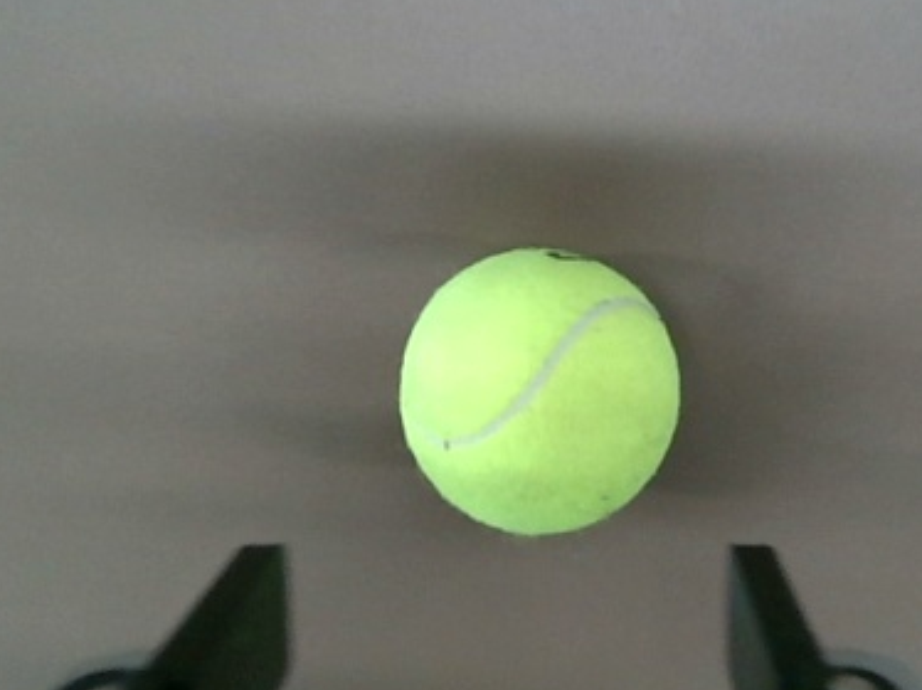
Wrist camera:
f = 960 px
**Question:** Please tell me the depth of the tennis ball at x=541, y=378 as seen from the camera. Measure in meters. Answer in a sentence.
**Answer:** Relative to the camera, the tennis ball at x=541, y=378 sits at a depth of 0.21 meters.

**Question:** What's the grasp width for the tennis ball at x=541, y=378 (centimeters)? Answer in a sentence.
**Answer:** The real width of the tennis ball at x=541, y=378 is roughly 6 centimeters.

